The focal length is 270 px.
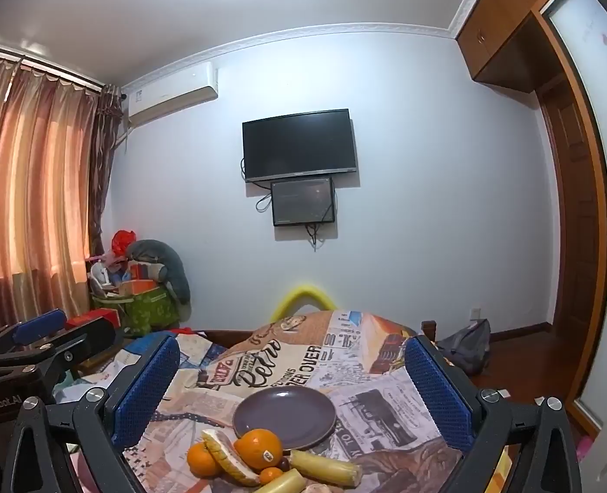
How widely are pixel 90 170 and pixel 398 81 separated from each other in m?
2.50

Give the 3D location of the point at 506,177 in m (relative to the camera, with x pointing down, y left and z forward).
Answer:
(-0.543, -1.516, 1.535)

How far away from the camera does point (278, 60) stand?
1.70 meters

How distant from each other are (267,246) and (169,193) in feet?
2.94

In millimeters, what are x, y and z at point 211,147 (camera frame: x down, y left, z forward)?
(-744, 669, 1815)

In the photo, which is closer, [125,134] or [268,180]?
[268,180]

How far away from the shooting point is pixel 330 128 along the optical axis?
63.82 inches

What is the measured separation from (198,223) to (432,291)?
1.73 meters

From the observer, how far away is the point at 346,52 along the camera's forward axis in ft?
5.33

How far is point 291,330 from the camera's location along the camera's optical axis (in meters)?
0.89

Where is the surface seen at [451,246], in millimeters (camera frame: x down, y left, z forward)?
(-11, -1011, 1641)

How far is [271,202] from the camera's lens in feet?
5.85

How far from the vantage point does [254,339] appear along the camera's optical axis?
93.0 centimetres

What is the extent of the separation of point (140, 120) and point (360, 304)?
235.1 cm

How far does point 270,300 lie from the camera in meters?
1.83

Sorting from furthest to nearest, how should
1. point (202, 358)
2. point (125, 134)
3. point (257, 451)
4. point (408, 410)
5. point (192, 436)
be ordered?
1. point (125, 134)
2. point (202, 358)
3. point (408, 410)
4. point (192, 436)
5. point (257, 451)

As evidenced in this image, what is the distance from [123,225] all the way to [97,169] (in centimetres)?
56.3

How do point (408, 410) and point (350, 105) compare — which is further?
point (350, 105)

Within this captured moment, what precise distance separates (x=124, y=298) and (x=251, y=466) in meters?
1.63

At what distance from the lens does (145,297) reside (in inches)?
61.30

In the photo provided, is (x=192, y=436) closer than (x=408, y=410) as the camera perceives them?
Yes

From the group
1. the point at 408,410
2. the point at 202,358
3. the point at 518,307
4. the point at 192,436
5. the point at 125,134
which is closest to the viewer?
the point at 192,436

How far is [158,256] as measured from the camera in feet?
5.70
